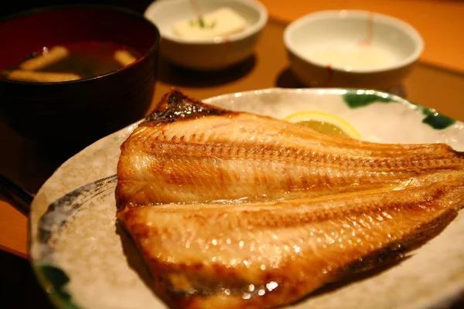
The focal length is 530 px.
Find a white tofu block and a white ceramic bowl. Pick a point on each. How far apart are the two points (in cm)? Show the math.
White tofu block: at (211, 25), depth ≈ 42.1 cm
White ceramic bowl: at (346, 47), depth ≈ 43.0 cm
Gap across the image ≈ 10.9 cm
Depth gap = 43.0 − 42.1 = 0.9 cm
Straight-line distance = √(gap across the image² + depth gap²) = √(10.9² + 0.9²) = 10.9 cm
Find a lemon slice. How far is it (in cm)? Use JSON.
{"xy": [324, 123], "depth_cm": 33.3}
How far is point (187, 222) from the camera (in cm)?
25.8
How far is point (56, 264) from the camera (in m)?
0.250
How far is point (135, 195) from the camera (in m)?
0.273
